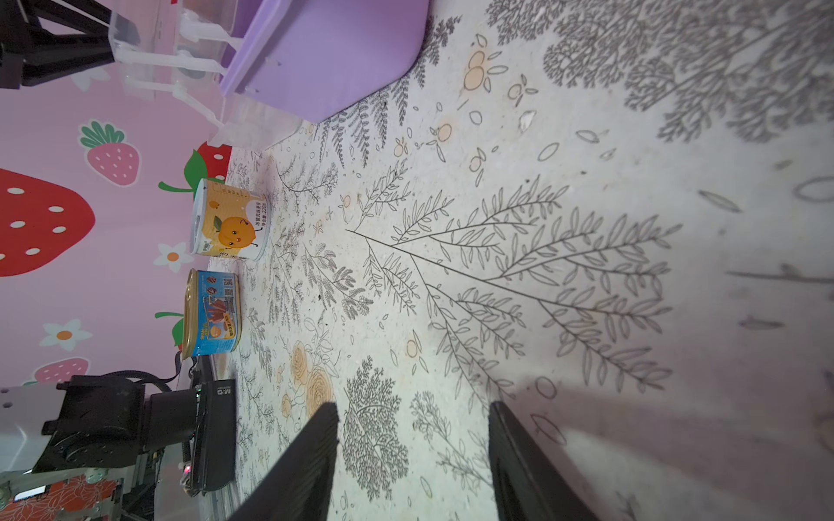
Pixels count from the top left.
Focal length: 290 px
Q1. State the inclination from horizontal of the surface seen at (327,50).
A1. 85°.

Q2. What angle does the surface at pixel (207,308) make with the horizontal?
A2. 86°.

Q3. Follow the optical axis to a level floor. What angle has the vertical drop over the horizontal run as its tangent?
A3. 43°.

